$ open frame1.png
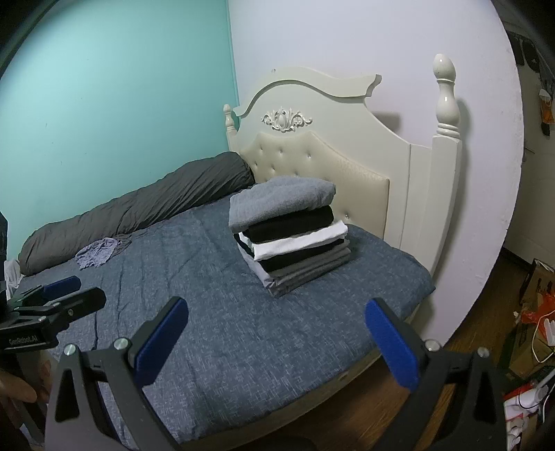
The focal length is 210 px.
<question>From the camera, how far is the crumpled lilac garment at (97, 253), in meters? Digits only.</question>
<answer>0.845</answer>
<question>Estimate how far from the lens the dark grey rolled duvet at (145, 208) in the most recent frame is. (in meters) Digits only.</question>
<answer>1.050</answer>
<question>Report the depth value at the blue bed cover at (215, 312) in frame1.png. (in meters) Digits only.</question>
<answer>0.530</answer>
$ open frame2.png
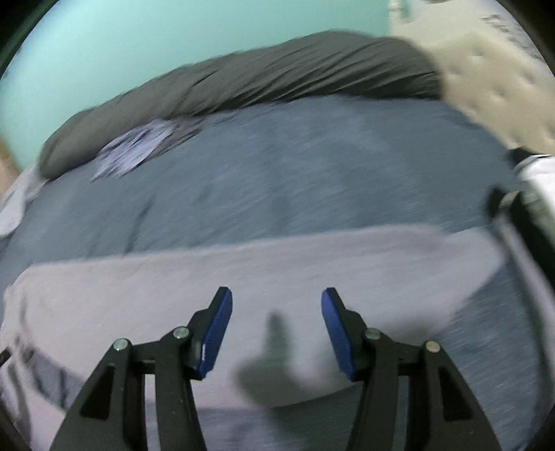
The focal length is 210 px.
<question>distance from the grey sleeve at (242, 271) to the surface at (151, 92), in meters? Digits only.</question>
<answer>0.734</answer>
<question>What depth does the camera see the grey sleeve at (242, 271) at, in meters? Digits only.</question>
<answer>0.191</answer>
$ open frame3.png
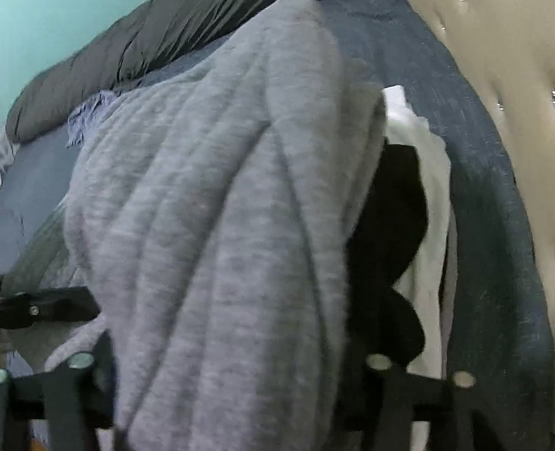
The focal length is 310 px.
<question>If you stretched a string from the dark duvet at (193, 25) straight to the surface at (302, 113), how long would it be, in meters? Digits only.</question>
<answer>0.882</answer>
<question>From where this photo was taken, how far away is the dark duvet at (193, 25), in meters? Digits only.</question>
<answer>0.732</answer>
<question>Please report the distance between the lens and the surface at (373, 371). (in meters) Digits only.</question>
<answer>0.074</answer>
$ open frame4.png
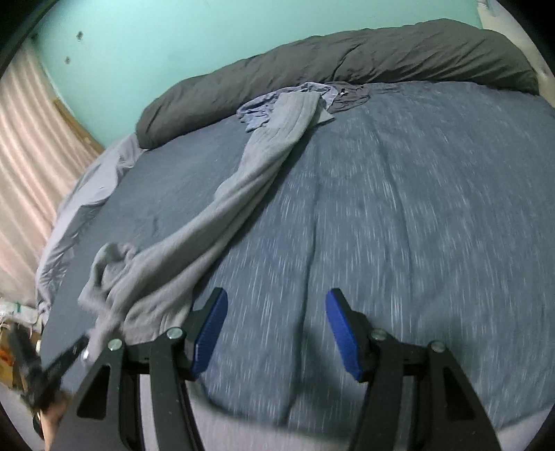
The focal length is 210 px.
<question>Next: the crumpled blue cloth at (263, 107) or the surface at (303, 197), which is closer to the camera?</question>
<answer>surface at (303, 197)</answer>
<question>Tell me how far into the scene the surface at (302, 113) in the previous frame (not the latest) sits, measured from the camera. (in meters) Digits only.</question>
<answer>0.086</answer>
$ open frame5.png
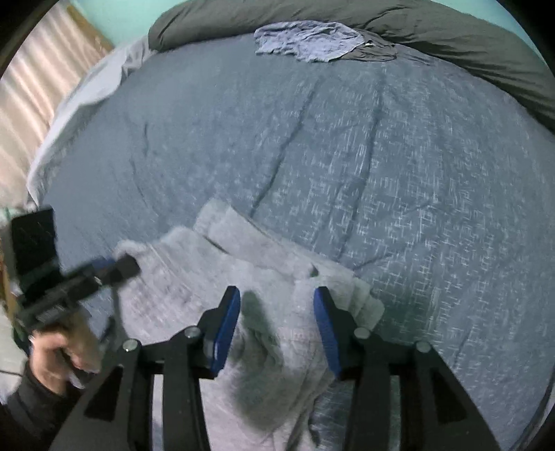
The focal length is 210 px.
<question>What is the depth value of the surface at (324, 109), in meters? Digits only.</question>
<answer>0.274</answer>
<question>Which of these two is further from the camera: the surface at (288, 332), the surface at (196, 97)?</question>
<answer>surface at (196, 97)</answer>
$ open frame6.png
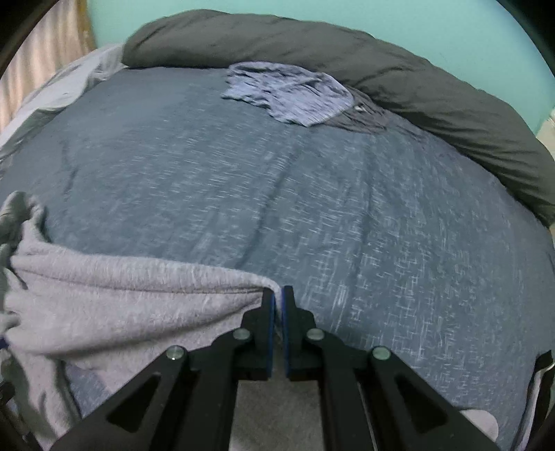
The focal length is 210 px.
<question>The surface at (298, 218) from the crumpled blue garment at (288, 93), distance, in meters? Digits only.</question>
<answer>0.303</answer>
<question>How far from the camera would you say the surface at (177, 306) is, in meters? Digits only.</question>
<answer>0.127</answer>
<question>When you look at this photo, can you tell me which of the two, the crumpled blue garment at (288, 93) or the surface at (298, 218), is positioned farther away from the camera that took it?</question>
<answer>crumpled blue garment at (288, 93)</answer>
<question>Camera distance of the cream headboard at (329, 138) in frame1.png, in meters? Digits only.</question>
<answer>0.677</answer>
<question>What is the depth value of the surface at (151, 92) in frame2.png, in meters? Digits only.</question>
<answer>0.511</answer>
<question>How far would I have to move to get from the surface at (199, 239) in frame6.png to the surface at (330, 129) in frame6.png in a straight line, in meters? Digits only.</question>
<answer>0.288</answer>
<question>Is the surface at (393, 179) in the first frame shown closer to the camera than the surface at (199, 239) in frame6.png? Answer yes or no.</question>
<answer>No.</answer>
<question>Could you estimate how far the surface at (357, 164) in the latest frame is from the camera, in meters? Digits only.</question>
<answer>0.283</answer>
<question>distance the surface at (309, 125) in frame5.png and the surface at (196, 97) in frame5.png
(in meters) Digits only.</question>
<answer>0.274</answer>
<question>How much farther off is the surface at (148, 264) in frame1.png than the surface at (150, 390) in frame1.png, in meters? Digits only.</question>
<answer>0.452</answer>
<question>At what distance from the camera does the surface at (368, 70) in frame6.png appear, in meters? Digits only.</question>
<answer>0.358</answer>
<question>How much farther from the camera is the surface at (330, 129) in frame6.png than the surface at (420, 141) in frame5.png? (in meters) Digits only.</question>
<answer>0.106</answer>
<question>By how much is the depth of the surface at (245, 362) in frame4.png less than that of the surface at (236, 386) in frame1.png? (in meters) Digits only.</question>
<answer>0.148</answer>
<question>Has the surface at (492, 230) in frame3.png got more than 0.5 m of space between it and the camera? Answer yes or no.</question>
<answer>No.</answer>
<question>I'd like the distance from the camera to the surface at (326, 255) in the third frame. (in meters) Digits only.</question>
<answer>0.077</answer>
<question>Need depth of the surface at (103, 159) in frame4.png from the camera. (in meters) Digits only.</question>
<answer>0.990</answer>
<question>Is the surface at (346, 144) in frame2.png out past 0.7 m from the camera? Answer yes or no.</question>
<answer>No.</answer>
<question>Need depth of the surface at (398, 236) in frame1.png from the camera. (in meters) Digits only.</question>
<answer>0.593</answer>
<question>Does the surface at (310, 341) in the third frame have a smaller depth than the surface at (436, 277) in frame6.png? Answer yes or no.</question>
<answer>Yes.</answer>
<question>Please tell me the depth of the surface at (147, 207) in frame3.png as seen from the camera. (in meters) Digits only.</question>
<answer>0.078</answer>
